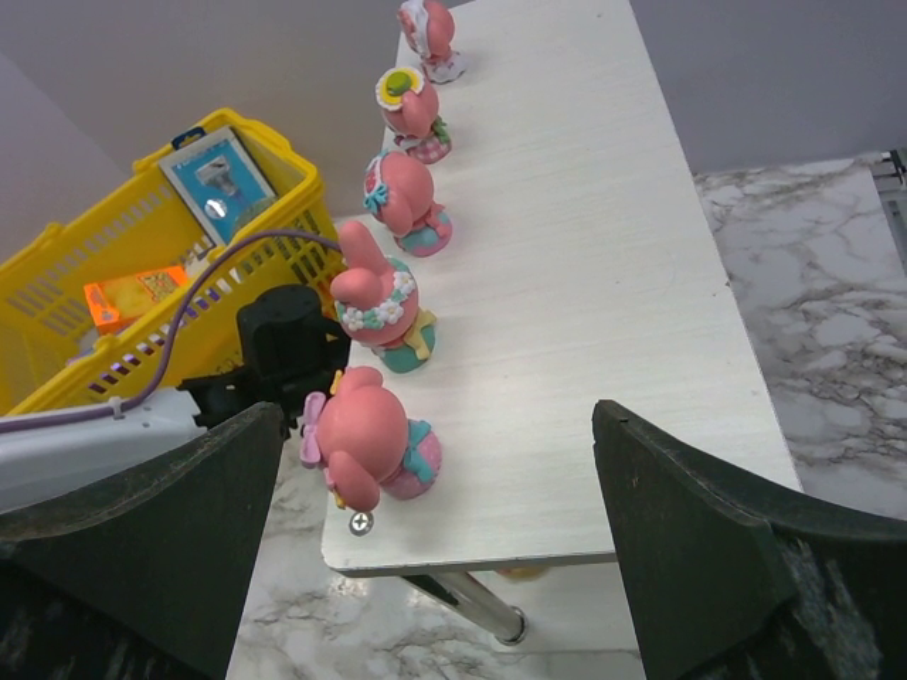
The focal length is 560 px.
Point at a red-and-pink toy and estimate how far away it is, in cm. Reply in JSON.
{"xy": [427, 21], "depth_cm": 40.3}
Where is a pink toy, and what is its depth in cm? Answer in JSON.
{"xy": [360, 438], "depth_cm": 21.3}
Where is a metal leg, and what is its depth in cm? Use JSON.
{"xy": [461, 594], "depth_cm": 34.9}
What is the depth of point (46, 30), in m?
0.777
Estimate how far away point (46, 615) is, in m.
0.065
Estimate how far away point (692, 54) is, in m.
0.656
